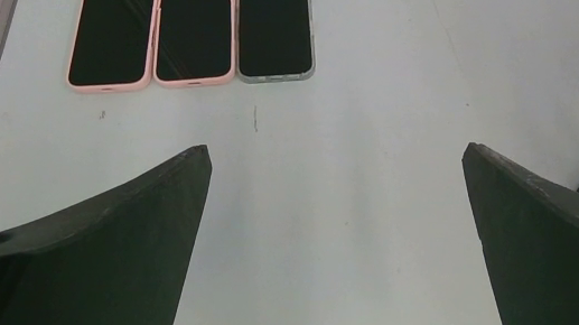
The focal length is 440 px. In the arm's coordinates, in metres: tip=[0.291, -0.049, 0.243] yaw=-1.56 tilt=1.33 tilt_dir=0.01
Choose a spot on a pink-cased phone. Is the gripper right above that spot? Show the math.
Pink-cased phone: pixel (202, 82)
Spot straight below the gripper: (331, 243)
Gap right in the picture: about -0.121 m
Gap up in the picture: about 0.141 m
Picture right, in the arm's axes = (cos(yaw), sin(yaw)) = (cos(-1.56), sin(-1.56)) = (0.011, -1.000)
Picture up, in the arm's axes = (-sin(yaw), cos(yaw)) = (1.000, 0.011)
Move = gap right * picture right + gap up * picture up = -0.121 * (0.011, -1.000) + 0.141 * (1.000, 0.011) = (0.140, 0.123) m
Goal = tip + move = (0.291, -0.049) + (0.140, 0.123) = (0.431, 0.074) m
Length of the move = sqrt(0.140^2 + 0.123^2) = 0.186 m
Lined up (within 0.02 m)? 0.186 >= 0.02, so no
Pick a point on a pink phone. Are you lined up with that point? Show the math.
Pink phone: pixel (110, 61)
Spot straight below the gripper: (331, 243)
Gap right in the picture: about -0.210 m
Gap up in the picture: about 0.162 m
Picture right, in the arm's axes = (cos(yaw), sin(yaw)) = (cos(-1.56), sin(-1.56)) = (0.011, -1.000)
Picture up, in the arm's axes = (-sin(yaw), cos(yaw)) = (1.000, 0.011)
Move = gap right * picture right + gap up * picture up = -0.210 * (0.011, -1.000) + 0.162 * (1.000, 0.011) = (0.160, 0.212) m
Goal = tip + move = (0.291, -0.049) + (0.160, 0.212) = (0.451, 0.163) m
Length of the move = sqrt(0.160^2 + 0.212^2) = 0.266 m
Lined up (within 0.02 m)? 0.266 >= 0.02, so no
